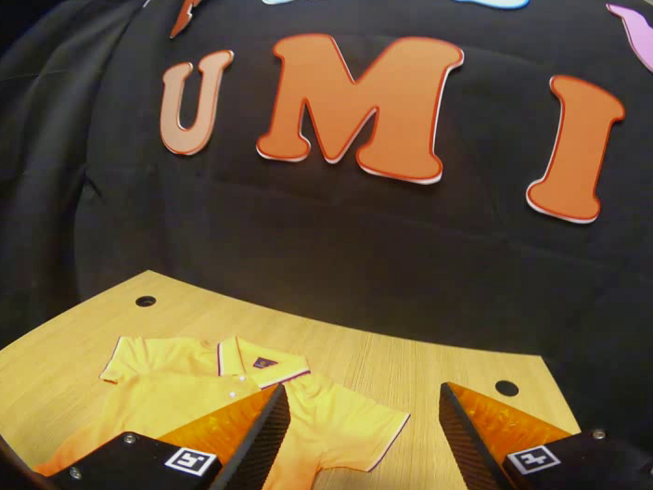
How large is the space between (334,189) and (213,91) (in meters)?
0.409

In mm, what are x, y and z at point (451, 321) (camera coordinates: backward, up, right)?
(-582, -187, 267)

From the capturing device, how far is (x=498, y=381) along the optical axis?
18.00 inches

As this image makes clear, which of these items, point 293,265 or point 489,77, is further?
point 293,265

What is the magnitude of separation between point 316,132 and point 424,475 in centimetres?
66.1

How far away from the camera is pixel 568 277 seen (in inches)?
18.03

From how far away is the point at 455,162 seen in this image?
477mm

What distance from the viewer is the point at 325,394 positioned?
1.382 ft

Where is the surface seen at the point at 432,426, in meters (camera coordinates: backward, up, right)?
(-0.355, -0.315, 0.155)

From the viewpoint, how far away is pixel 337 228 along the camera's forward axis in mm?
594

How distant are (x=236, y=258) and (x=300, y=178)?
278 millimetres

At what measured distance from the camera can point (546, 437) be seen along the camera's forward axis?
0.063 m

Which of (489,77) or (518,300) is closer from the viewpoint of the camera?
(489,77)

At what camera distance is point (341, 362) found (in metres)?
0.524

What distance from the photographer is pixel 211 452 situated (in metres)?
0.075

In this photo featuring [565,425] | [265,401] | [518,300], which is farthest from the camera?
[518,300]

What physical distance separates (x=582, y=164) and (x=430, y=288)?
424mm

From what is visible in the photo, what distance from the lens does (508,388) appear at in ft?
1.425

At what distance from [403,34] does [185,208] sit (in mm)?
673

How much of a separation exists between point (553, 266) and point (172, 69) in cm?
108.4

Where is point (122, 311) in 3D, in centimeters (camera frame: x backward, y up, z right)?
(-56.0, -16.4, -48.2)

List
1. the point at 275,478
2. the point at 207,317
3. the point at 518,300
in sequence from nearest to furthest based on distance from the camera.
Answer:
the point at 275,478 → the point at 518,300 → the point at 207,317

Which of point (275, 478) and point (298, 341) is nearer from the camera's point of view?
point (275, 478)
